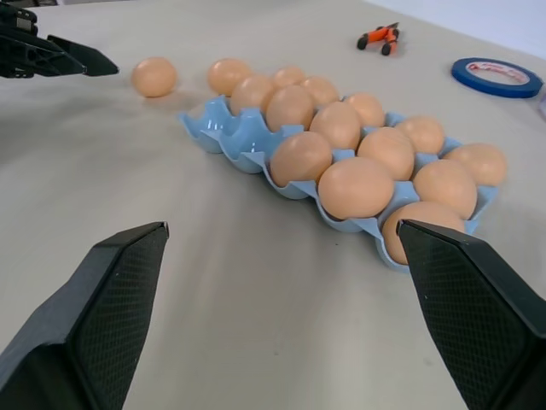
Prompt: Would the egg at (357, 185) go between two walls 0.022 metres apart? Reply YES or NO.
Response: NO.

